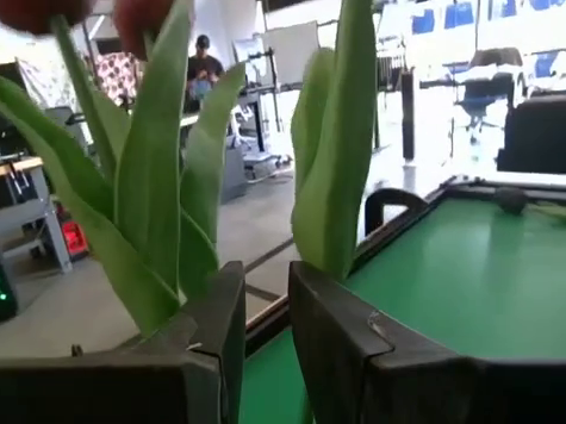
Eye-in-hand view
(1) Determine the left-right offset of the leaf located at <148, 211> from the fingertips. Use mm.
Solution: left: 38mm
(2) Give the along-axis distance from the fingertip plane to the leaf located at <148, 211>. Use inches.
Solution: 1.1in
